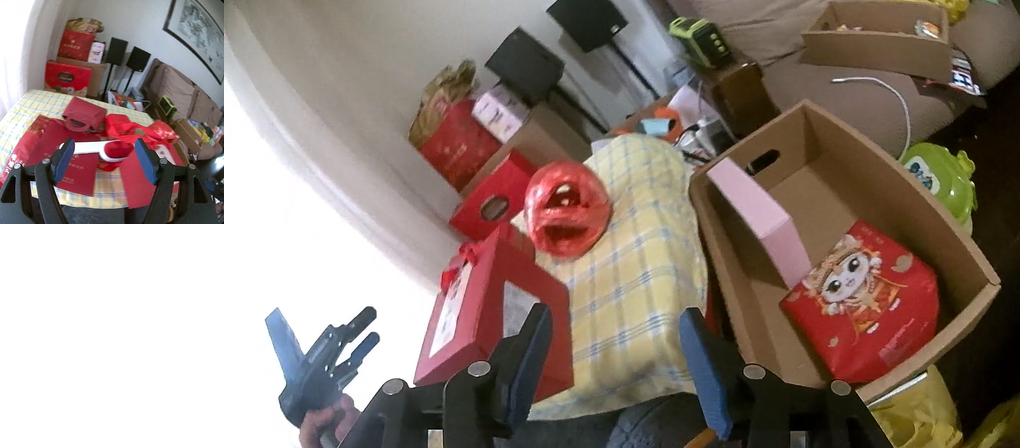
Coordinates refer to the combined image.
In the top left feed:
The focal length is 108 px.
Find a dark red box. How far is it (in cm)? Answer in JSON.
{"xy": [84, 116], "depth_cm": 28.0}
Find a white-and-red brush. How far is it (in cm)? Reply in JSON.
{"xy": [105, 149], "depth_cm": 24.0}
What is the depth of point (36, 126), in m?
0.25
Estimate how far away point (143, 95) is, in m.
1.06
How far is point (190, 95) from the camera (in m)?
0.97
